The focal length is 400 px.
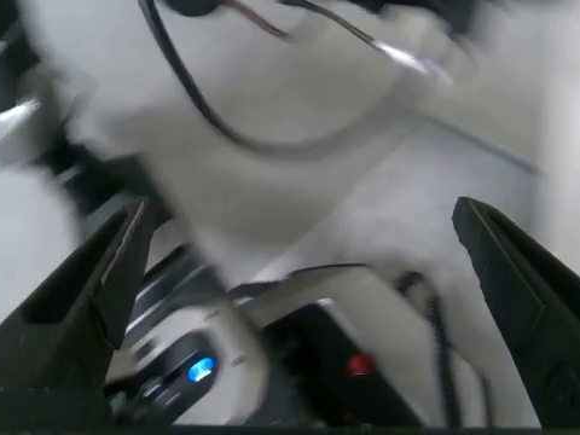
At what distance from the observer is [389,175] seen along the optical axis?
0.955 m

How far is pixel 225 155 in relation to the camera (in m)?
0.811

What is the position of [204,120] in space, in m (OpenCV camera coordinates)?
(-0.163, -0.186, 0.752)

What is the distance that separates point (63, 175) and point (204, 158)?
326 mm

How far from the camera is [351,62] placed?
82.0cm

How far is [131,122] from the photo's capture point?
2.259 feet

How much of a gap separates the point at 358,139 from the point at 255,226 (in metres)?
0.324

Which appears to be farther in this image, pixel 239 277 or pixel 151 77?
pixel 239 277

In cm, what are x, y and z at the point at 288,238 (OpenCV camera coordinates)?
(-0.6, 5.5, 103.8)

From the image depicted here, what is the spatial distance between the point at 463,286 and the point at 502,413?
208 millimetres

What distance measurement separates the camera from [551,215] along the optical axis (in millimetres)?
719

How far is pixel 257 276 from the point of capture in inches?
41.73

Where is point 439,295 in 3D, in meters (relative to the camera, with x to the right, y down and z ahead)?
(0.276, 0.145, 0.745)

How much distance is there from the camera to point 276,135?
0.839 m

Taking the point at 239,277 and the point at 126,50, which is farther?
the point at 239,277

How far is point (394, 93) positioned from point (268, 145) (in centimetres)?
32.9

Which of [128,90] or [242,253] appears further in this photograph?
[242,253]

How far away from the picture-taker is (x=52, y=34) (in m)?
0.570

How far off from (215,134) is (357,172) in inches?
15.84

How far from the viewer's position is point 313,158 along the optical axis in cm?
92.5

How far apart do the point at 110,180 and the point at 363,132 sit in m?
0.618
